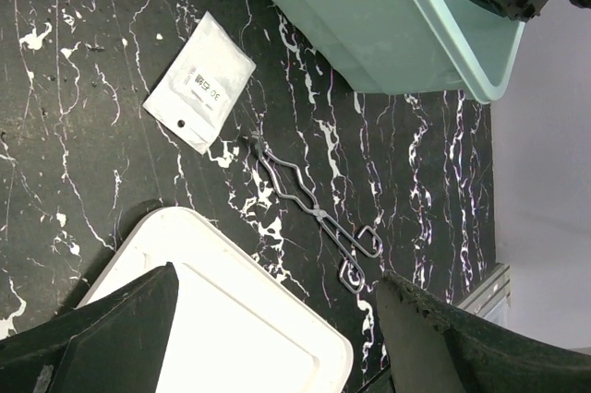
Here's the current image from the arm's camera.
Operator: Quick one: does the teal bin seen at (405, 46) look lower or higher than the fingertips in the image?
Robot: In the image, the teal bin seen at (405, 46) appears higher than the fingertips.
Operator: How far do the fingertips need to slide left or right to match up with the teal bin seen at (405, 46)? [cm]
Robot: About 10.2 centimetres to the right, I think.
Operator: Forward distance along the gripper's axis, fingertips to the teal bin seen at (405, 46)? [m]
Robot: 0.227 metres in the pointing direction.
